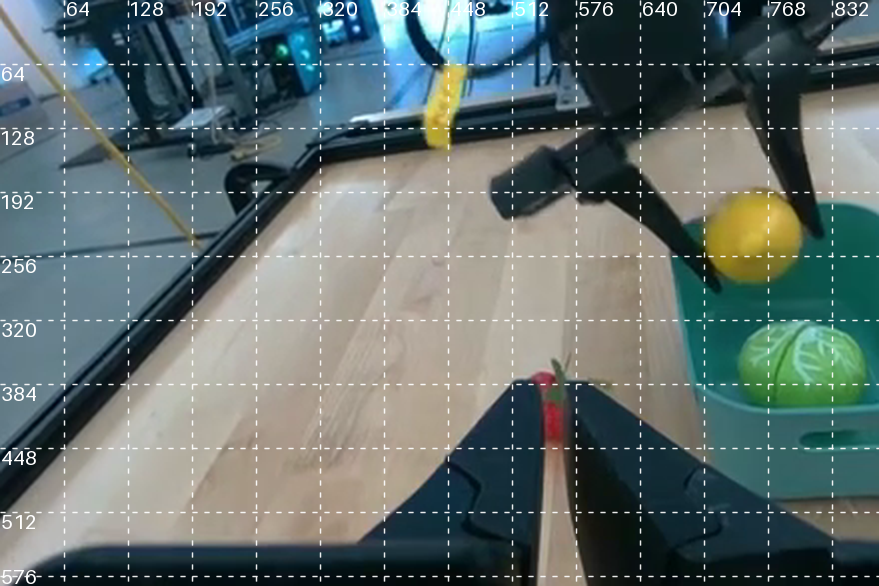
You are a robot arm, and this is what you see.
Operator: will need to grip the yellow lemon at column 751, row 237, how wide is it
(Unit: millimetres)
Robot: 40 millimeters
